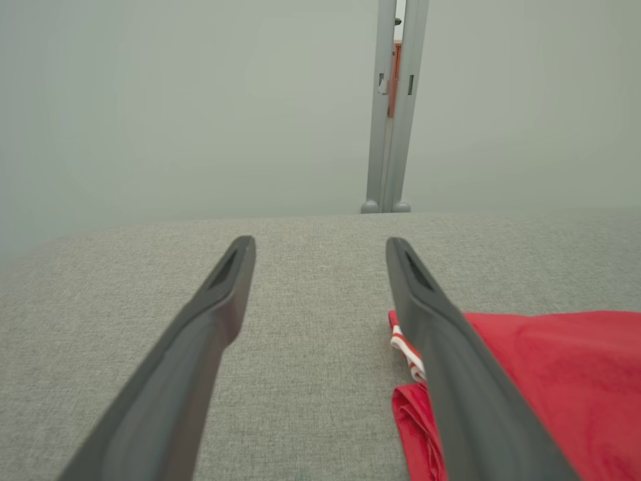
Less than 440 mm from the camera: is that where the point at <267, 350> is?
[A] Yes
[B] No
[A] Yes
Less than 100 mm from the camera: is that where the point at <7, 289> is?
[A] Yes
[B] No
[B] No
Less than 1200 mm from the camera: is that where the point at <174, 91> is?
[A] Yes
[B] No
[A] Yes
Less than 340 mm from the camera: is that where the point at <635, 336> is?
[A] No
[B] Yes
[B] Yes
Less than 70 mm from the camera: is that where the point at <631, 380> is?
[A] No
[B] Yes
[A] No
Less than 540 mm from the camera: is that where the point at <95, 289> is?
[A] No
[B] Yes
[B] Yes
